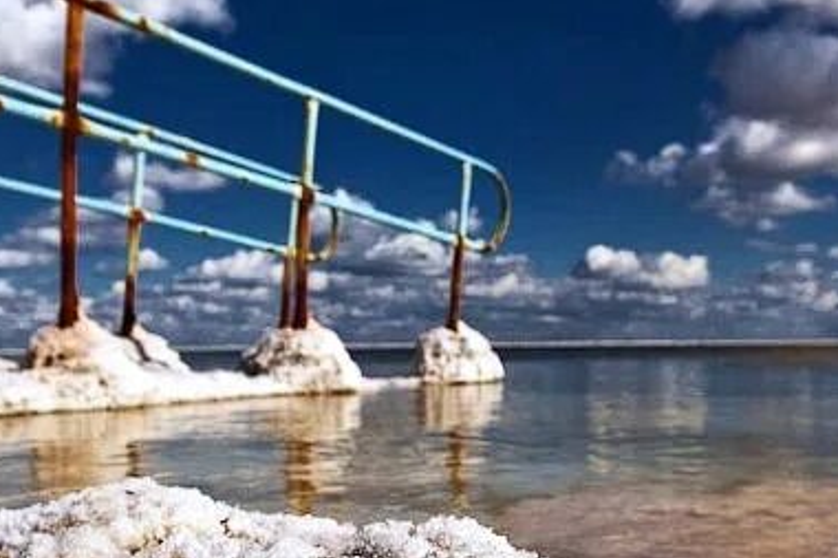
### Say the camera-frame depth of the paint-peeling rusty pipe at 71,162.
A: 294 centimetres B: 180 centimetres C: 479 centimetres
A

